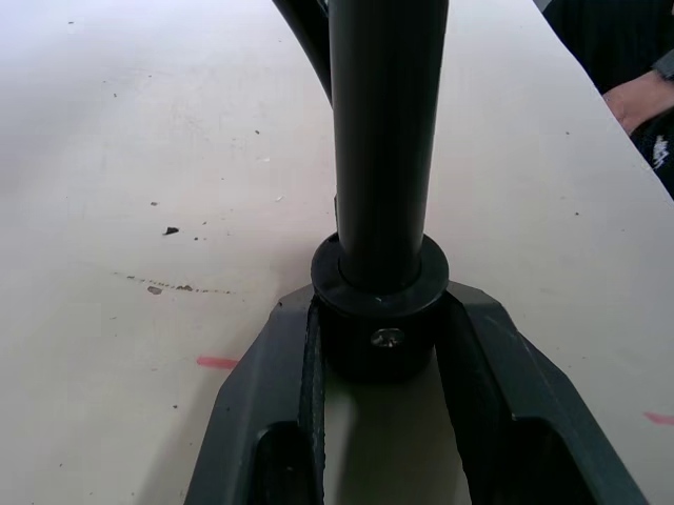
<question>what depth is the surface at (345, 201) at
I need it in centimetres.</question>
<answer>Roughly 7.2 centimetres.</answer>
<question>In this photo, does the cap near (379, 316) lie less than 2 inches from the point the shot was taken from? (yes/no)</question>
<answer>No.</answer>
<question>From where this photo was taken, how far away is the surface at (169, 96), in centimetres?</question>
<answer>Roughly 20.4 centimetres.</answer>
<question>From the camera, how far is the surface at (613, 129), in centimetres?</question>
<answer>Roughly 17.8 centimetres.</answer>
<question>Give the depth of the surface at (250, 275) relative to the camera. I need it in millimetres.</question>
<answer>Roughly 118 millimetres.</answer>
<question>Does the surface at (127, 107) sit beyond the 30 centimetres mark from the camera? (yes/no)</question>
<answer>No.</answer>
